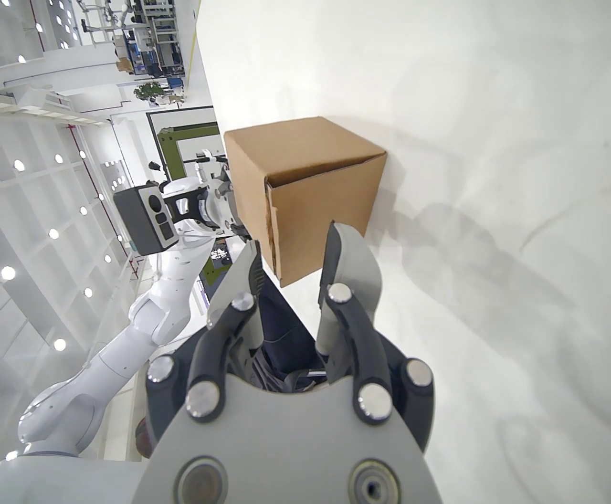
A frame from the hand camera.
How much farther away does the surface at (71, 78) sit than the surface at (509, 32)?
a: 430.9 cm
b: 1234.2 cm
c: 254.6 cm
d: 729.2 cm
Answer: a
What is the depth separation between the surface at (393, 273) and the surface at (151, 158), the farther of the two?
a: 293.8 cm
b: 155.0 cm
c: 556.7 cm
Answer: c
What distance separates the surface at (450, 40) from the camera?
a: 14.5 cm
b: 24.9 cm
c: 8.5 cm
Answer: c
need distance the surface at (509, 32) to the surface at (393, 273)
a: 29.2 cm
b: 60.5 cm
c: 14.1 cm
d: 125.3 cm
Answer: c
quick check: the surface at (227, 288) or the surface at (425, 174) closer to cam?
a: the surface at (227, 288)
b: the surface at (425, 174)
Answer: a
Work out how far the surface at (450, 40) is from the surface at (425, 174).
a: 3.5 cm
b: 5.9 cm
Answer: b
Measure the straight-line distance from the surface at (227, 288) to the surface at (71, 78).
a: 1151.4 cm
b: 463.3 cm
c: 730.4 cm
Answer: c
